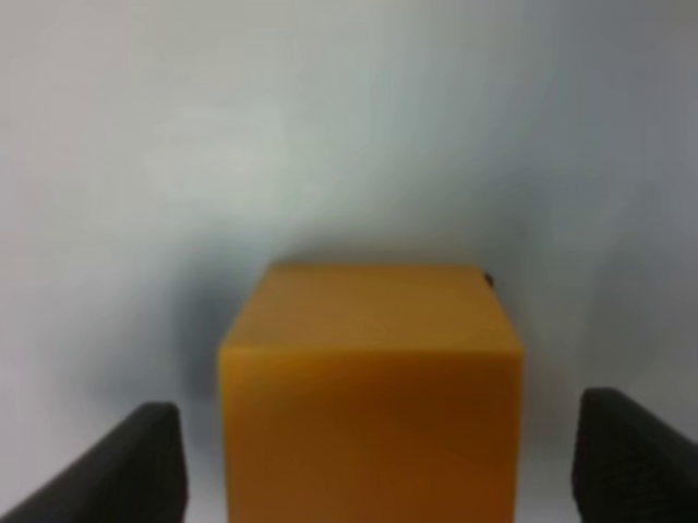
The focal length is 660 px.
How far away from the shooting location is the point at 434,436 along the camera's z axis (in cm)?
8.8

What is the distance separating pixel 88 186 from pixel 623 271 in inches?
4.03

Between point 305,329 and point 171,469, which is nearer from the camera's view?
point 305,329

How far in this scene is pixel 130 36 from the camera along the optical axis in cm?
11.9

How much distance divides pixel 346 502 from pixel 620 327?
0.070 metres

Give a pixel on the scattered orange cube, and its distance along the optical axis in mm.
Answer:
[371,381], 86 mm

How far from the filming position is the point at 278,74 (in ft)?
0.393

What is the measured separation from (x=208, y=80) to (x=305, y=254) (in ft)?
0.119

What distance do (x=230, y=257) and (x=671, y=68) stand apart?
3.43 inches

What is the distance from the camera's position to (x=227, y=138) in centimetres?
12.3

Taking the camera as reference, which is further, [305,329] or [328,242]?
[328,242]

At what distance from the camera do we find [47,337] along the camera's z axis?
13.2cm

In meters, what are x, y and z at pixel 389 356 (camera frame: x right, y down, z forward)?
(0.005, 0.012, 0.085)

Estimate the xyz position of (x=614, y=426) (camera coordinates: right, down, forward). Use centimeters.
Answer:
(4.2, 2.6, 10.7)

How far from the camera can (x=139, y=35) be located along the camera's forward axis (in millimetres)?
119

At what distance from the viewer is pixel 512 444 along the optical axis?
0.294 feet

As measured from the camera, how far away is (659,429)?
0.099 metres
